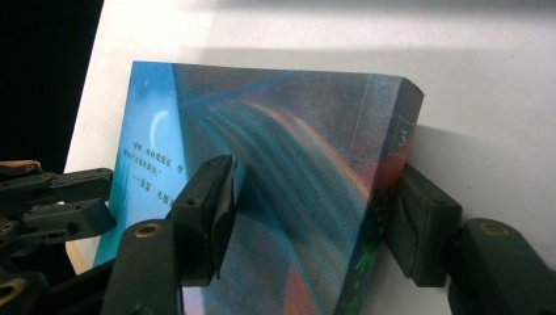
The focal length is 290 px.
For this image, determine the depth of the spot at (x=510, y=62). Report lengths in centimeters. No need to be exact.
9cm.
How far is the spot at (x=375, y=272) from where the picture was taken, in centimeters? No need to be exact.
11cm.
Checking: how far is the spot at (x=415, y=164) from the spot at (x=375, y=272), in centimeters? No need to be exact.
4cm.
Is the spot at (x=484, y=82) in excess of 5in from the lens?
No.
